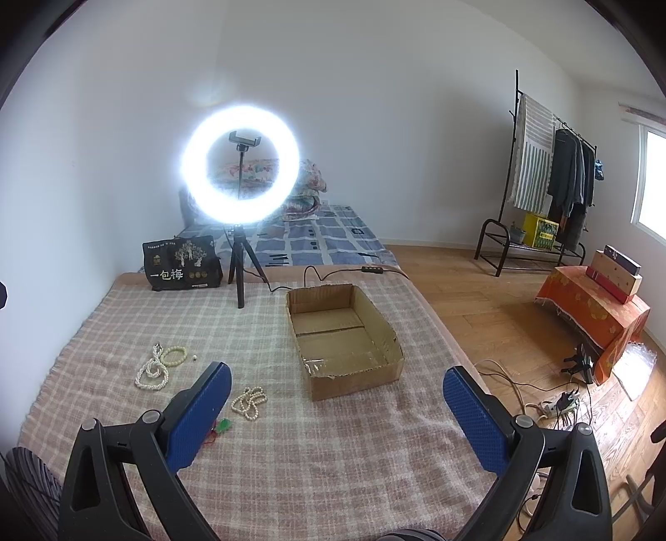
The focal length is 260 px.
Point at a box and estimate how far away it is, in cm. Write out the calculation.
Location: (350, 350)
Endpoints: (297, 347), (389, 325)
Size in pixels = √((389 - 297)² + (347 - 325)²) = 95 px
Actual size ≈ 18.5 cm
Depth = focal length × actual size / size in pixels = 260 × 18.5 / 95 = 50.6 cm
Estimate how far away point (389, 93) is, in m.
1.405
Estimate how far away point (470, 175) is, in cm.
177.9
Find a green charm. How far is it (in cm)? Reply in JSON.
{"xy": [225, 423], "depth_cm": 33.2}
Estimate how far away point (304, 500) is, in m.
0.244
